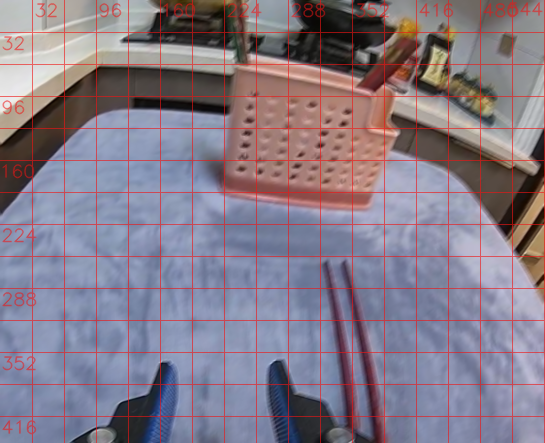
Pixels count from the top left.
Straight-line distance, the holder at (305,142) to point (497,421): 32 centimeters.
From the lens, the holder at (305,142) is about 36 centimeters away.
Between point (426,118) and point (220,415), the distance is 88 centimeters.
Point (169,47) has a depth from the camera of 72 centimeters.
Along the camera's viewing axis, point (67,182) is 35 centimeters out.
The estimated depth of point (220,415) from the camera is 19 centimeters.
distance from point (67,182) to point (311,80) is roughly 28 centimeters
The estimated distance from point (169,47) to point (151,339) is 72 centimeters.
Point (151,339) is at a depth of 22 centimeters.
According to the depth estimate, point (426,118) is 83 centimeters from the camera.
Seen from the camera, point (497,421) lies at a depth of 22 centimeters.
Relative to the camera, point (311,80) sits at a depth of 31 centimeters.
